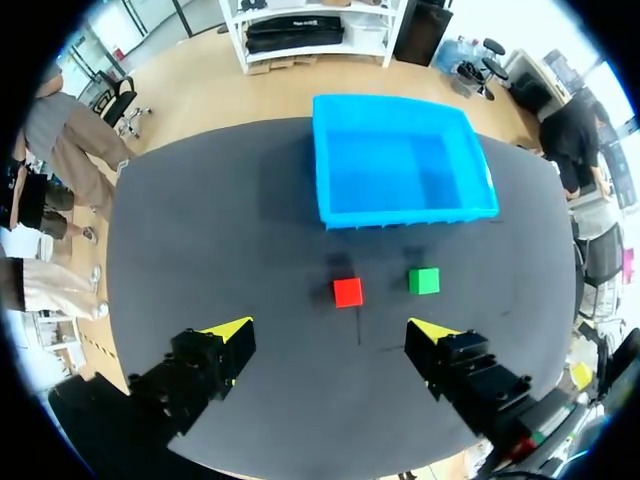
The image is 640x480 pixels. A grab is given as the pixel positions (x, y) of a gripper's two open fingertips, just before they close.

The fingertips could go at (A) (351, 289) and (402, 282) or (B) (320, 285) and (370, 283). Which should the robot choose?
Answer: B

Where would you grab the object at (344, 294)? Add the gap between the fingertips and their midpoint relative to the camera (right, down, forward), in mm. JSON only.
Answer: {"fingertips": [[325, 292], [366, 289]], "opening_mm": 50, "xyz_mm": [20, 55, 245]}

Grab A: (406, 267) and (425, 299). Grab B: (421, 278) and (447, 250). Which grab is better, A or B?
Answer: A

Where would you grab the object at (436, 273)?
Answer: [[398, 277], [441, 280]]

